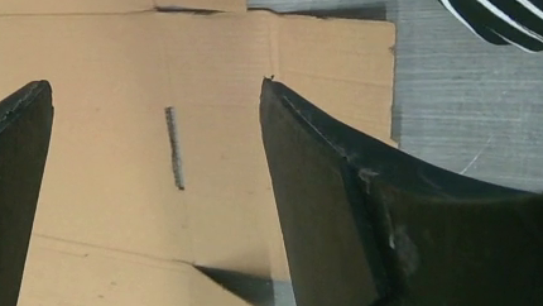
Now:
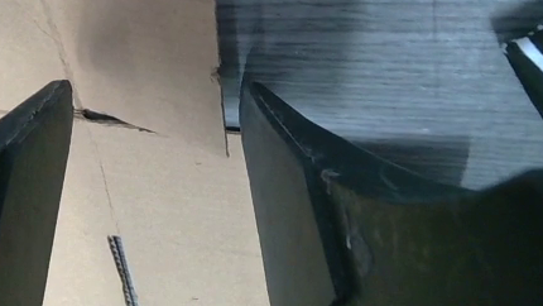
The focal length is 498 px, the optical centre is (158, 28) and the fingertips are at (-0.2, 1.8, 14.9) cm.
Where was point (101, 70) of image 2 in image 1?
out of view
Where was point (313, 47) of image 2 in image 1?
out of view
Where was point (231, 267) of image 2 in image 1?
[250, 121]
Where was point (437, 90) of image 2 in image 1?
out of view
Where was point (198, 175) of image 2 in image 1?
[229, 45]
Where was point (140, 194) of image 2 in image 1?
[190, 67]
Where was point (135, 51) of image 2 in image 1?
out of view
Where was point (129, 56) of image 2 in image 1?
out of view
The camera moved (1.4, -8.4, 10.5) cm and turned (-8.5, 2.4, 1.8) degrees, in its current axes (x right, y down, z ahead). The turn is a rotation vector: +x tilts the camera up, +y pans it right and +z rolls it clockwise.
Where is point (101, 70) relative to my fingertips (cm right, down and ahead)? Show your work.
Match in image 1: out of view, so can't triangulate
Estimated depth ≈ 16.4 cm
Right of the camera = (x − centre x) × depth ÷ focal length = (101 − 158) × 16.4 ÷ 498 = -1.9 cm
Down from the camera = (y − centre y) × depth ÷ focal length = (70 − 28) × 16.4 ÷ 498 = 1.4 cm
Offset = (right, down, depth) − fingertips = (-1.9, 1.4, 16.4) − (-0.2, 1.8, 14.9) = (-1.7, -0.4, 1.5) cm
Would the fingertips close on that exact spot? maybe
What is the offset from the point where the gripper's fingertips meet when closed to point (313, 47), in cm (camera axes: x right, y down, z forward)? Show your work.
Match in image 1: out of view, so can't triangulate
Estimated depth ≈ 13.7 cm
Right of the camera = (x − centre x) × depth ÷ focal length = (313 − 158) × 13.7 ÷ 498 = 4.3 cm
Down from the camera = (y − centre y) × depth ÷ focal length = (47 − 28) × 13.7 ÷ 498 = 0.5 cm
Offset = (right, down, depth) − fingertips = (4.3, 0.5, 13.7) − (-0.2, 1.8, 14.9) = (4.5, -1.3, -1.2) cm
Would the fingertips close on that exact spot? maybe
